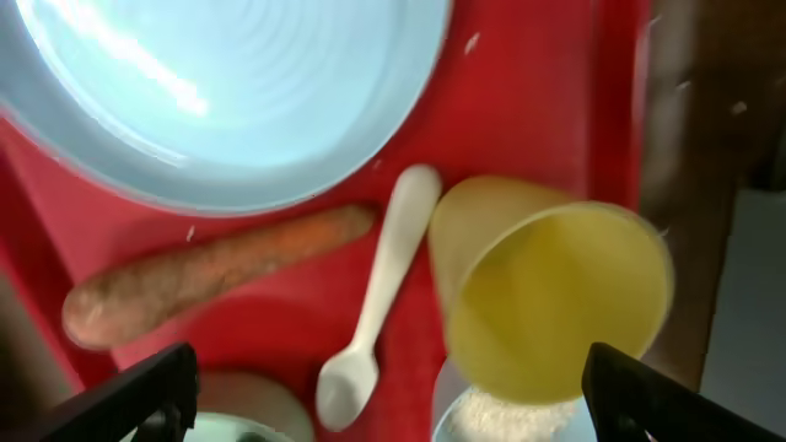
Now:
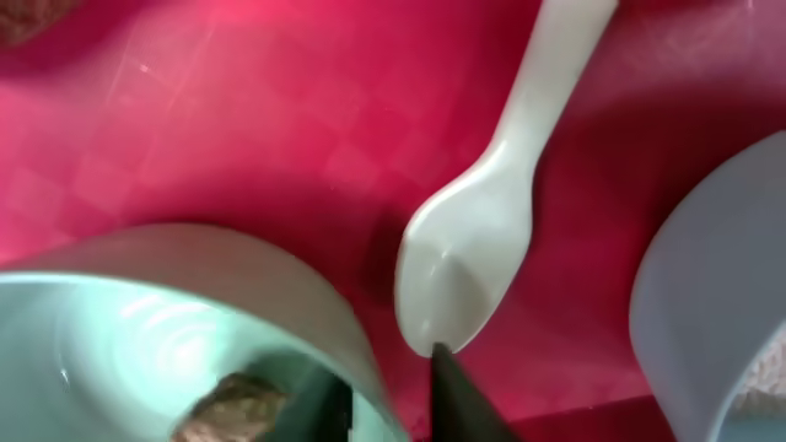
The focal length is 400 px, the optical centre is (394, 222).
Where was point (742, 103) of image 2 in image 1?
hidden
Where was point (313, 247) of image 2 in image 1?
[276, 379]
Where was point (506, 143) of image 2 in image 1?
[356, 343]
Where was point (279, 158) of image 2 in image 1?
[260, 345]
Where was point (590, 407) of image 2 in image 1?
out of view
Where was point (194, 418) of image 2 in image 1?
out of view
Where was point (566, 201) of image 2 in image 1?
[396, 358]
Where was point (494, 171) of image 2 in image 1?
[353, 354]
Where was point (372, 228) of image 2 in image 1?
[304, 371]
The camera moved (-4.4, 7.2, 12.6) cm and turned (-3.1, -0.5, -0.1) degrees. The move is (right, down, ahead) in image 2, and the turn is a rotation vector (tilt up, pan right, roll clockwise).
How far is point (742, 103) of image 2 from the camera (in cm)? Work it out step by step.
Match in image 1: hidden, so can't triangulate
Estimated depth ≈ 10.2 cm
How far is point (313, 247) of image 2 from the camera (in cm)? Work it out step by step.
Match in image 1: (276, 379)
Lens distortion: small
Corrected for the turn = (276, 379) rotated by (3.1, 0.5, 0.1) degrees = (282, 354)
Shift in y = 354 − 247 = 107 px
Pixels from centre = 354 − 222 = 132 px
Depth = (focal length × move down − pixels from centre × move ahead) ÷ shift = (400 × 7.2 − 132 × 12.6) ÷ 107 = (2880 − 1663.2) ÷ 107 = 1216.8 ÷ 107 = 11.4 cm
